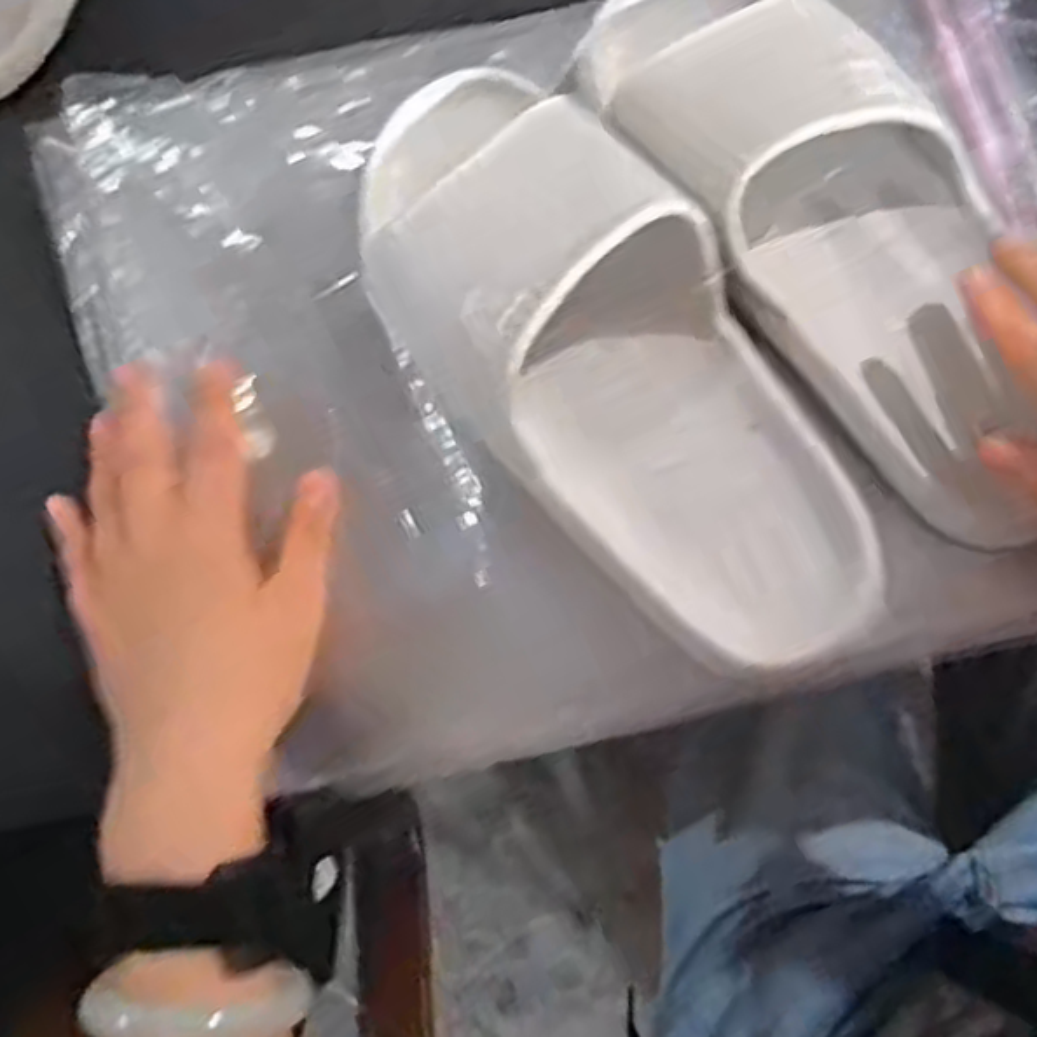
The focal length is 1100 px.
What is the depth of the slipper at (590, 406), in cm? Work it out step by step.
Edges: (390, 116), (880, 621)
True span parallel to the image plane ≈ 25.7 cm
Span in pixels = √((880 - 390)² + (621 - 116)²) = 704 px
Depth = focal length · true span / span in pixels = 1100 · 25.7 / 704 = 40.2 cm
